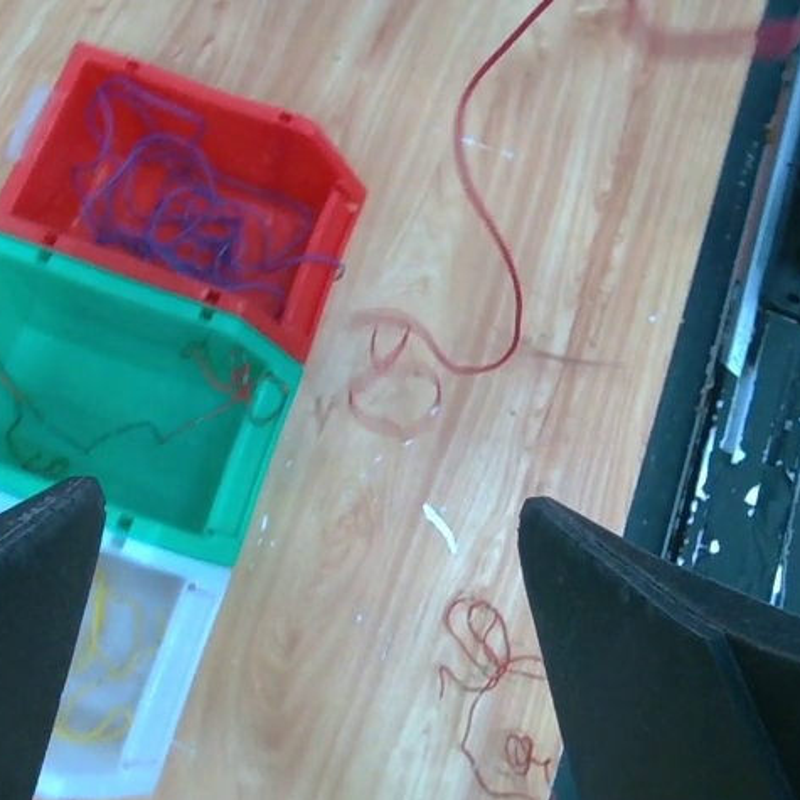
How far does the red bin at pixel (x=334, y=228) sit from the gripper fingertips?
=> Roughly 30.8cm.
Which way is the white bin at pixel (x=144, y=694) from the fingertips, left or right, and how far?
=> Roughly 8.5cm to the left.
Would a move to the left bring the gripper in line with the green bin at pixel (x=255, y=489)? True or false?
=> true
